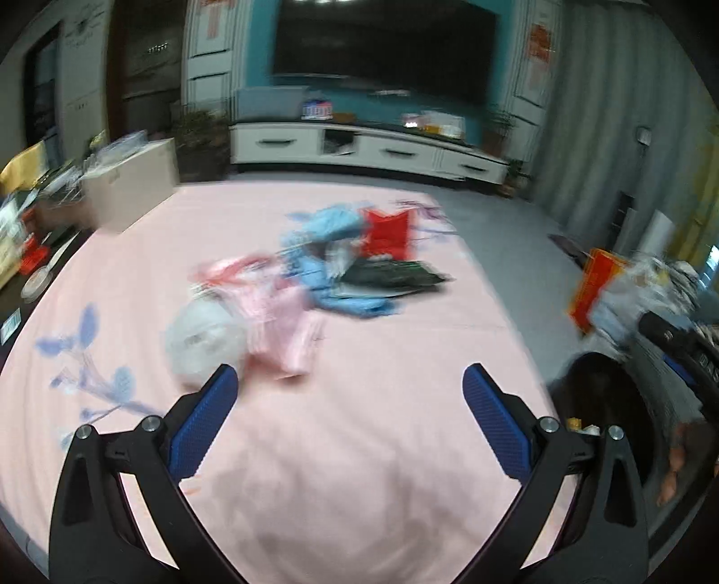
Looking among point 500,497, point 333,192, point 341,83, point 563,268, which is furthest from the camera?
point 341,83

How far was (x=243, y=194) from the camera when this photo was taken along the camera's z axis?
1.572ft

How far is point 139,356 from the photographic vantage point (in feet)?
0.666

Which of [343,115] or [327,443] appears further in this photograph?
[343,115]

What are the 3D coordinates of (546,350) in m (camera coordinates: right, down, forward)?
(0.720, 0.223, 0.804)

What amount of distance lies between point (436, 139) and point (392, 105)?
0.420 meters

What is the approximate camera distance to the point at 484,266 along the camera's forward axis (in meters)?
1.161

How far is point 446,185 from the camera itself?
192.1 centimetres

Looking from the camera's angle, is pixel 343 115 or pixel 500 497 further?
pixel 343 115

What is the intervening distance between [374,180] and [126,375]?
185.9 cm

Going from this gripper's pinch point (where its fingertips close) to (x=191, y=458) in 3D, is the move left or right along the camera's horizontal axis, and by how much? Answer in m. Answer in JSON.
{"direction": "left", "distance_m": 0.047}

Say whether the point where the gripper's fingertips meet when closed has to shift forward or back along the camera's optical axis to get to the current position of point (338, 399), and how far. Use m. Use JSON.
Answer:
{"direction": "forward", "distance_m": 0.078}

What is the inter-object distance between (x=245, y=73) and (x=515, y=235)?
218.7 centimetres

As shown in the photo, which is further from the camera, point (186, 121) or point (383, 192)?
point (186, 121)

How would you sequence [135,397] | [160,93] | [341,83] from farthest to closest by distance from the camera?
1. [160,93]
2. [341,83]
3. [135,397]

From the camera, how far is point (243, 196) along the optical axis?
470 millimetres

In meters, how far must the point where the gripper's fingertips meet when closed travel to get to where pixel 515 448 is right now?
0.087

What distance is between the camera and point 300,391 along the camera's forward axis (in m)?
0.209

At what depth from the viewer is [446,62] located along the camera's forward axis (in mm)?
1433

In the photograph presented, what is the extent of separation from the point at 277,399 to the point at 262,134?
5.935 feet

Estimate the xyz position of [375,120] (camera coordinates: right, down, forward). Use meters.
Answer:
(0.196, -1.263, 1.775)

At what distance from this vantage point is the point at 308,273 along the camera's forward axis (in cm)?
27.2

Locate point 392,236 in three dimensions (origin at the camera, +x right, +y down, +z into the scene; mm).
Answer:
(57, -70, 354)

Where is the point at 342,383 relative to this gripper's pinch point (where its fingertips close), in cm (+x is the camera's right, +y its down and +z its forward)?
(-0.5, 4.3, 9.0)

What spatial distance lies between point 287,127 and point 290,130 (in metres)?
0.033

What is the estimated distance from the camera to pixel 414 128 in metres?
1.774

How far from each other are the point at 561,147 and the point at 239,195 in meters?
2.619
